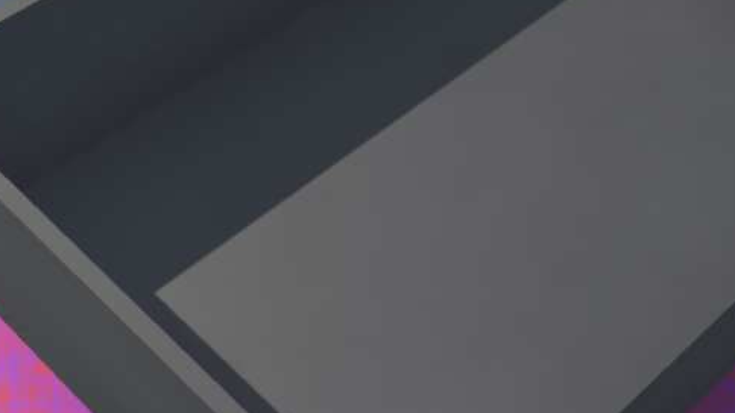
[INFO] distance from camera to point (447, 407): 399 millimeters
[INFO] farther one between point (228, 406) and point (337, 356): point (337, 356)
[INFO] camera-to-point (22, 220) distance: 338 millimeters
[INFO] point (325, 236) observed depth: 435 millimeters
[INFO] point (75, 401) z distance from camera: 394 millimeters
